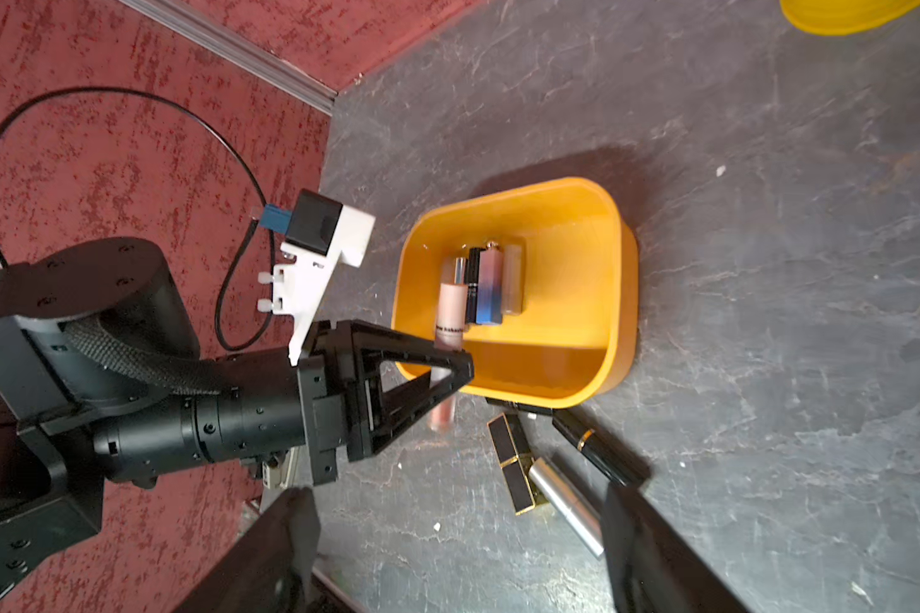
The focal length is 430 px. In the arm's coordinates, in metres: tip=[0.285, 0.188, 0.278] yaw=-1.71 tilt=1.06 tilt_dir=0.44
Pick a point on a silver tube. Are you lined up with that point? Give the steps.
Silver tube: at (552, 483)
Spot straight below the gripper: (747, 468)
Offset right in the picture ≈ -0.133 m
Offset up in the picture ≈ -0.015 m
Picture right, in the arm's axes = (cos(yaw), sin(yaw)) = (cos(-1.71), sin(-1.71)) = (-0.139, -0.990)
Picture up, in the arm's axes = (-sin(yaw), cos(yaw)) = (0.990, -0.139)
Move = offset right × picture right + offset up × picture up = -0.133 × (-0.139, -0.990) + (-0.015) × (0.990, -0.139) = (0.004, 0.134) m
Goal = tip + move = (0.285, 0.188) + (0.004, 0.134) = (0.289, 0.322) m
Distance to move = √(0.004² + 0.134²) = 0.134 m
Lined up (within 0.02 m)? 0.134 ≥ 0.02, so no
